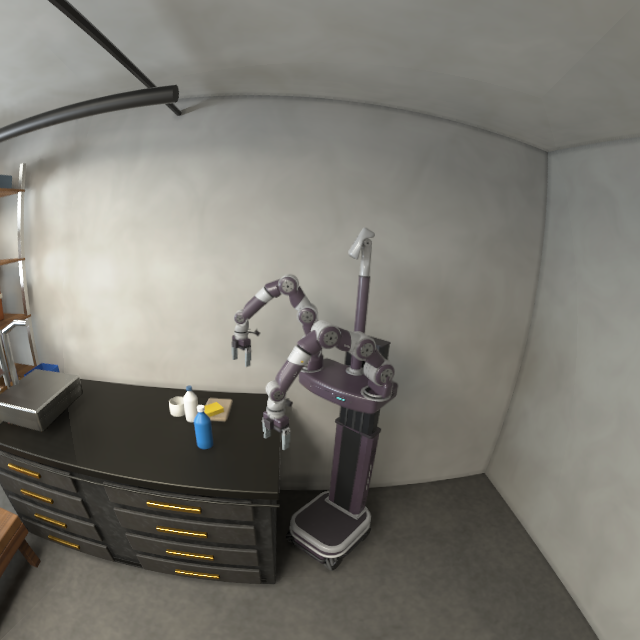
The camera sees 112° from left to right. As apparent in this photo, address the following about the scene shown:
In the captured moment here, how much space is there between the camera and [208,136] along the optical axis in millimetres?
1591

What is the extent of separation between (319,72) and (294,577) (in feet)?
8.99

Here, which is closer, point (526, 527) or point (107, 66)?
point (107, 66)

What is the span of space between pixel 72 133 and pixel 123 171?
0.55 m

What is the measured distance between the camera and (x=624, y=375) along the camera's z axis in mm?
1216

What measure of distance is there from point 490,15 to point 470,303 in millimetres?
1699

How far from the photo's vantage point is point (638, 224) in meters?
1.10

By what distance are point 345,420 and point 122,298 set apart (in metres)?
1.53

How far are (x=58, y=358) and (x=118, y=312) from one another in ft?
2.33

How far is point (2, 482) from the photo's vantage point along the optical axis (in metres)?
1.12

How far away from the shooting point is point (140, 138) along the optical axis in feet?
5.05

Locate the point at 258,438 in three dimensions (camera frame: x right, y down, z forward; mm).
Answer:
(-307, 591, 1545)

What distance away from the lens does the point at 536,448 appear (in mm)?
1882

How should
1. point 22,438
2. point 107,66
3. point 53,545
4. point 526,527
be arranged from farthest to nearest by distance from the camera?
point 526,527 → point 53,545 → point 22,438 → point 107,66

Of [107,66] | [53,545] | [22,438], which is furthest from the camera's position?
[53,545]

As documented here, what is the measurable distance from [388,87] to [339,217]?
0.78m

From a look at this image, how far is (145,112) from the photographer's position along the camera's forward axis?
58.89 inches

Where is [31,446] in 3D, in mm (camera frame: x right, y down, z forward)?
(-1459, 640, 1113)

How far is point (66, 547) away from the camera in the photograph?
4.346 ft

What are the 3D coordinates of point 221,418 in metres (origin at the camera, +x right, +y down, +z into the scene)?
(-0.527, 0.527, 1.646)

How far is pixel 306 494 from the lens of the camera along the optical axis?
2270 millimetres

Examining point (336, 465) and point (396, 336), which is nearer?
point (336, 465)

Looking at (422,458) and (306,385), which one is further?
(422,458)
